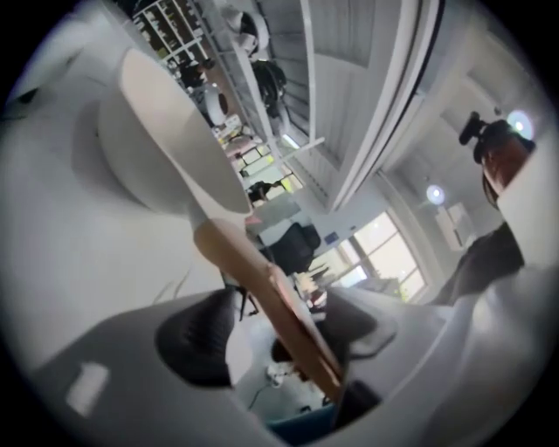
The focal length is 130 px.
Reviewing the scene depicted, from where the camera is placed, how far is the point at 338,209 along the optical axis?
4.119 meters

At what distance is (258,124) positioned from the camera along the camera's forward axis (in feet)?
3.156

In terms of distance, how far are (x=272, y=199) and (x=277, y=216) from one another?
0.592m

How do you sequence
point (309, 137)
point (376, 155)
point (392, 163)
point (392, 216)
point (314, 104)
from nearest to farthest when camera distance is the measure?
point (314, 104) → point (309, 137) → point (376, 155) → point (392, 163) → point (392, 216)

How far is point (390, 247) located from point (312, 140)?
4.893m

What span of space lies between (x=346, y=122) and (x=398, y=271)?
5.103m

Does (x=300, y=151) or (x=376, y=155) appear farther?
(x=376, y=155)

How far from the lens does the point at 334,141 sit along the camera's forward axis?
229.8 cm

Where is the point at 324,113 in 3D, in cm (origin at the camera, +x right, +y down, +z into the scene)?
(80.9, -206.2, 195.0)

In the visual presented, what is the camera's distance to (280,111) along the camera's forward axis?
2.726 ft

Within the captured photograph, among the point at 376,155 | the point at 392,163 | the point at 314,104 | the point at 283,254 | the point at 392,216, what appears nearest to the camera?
the point at 314,104

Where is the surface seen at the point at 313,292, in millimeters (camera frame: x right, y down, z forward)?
(947, 2043, 3546)

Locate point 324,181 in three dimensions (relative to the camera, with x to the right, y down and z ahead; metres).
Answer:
(1.328, -1.299, 3.792)

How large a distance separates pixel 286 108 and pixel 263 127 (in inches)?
11.68

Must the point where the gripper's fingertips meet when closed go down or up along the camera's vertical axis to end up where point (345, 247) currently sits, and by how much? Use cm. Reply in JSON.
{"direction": "down", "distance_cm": 75.4}

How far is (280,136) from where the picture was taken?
3.133 ft

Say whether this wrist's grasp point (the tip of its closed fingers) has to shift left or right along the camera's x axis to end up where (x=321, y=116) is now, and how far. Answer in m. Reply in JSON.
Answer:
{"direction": "right", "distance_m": 0.786}

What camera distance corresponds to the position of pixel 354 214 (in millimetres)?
4143

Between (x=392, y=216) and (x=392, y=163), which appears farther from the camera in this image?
(x=392, y=216)

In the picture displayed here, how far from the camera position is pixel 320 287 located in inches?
145.05

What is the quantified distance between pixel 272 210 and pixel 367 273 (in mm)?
3823

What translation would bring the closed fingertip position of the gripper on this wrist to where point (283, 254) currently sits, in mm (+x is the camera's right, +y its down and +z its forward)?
(20, 286, 1306)

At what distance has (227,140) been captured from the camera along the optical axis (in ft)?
3.901

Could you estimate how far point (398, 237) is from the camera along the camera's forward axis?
394.5 cm

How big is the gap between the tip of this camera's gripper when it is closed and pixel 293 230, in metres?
1.277

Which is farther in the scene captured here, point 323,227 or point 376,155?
point 323,227

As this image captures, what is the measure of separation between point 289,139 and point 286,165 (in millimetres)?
1751
